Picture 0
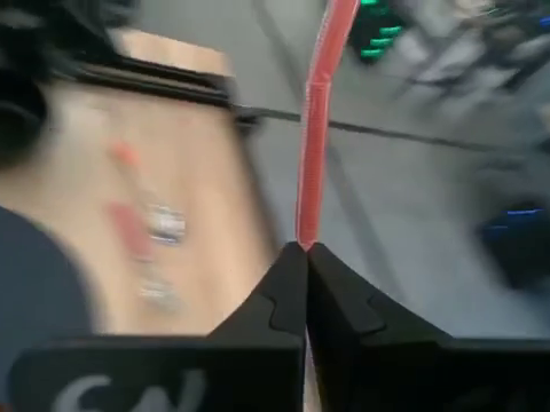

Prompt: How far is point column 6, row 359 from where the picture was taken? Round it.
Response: Its depth is about 0.4 m.

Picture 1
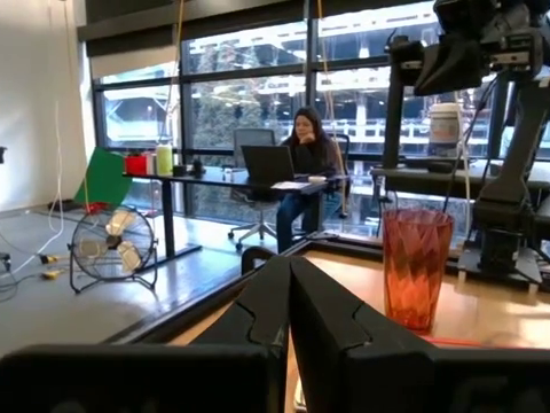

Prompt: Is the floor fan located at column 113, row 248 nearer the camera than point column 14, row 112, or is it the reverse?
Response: The floor fan located at column 113, row 248 is nearer the lens.

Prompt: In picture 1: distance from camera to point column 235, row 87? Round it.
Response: It's about 3.5 m away.

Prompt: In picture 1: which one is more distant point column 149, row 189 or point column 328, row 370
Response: The farther one is point column 149, row 189.

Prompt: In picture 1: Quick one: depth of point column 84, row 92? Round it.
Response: About 4.2 m from the camera.

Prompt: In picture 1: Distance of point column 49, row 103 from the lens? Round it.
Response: 3.9 m from the camera.

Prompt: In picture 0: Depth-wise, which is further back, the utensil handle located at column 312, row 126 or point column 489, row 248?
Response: The farther one is point column 489, row 248.

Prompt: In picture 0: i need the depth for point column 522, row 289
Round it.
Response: About 2.8 m.

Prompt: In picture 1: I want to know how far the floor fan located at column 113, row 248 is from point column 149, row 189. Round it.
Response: About 1.3 m.

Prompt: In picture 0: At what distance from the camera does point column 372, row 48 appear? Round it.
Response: Maybe 3.9 m.

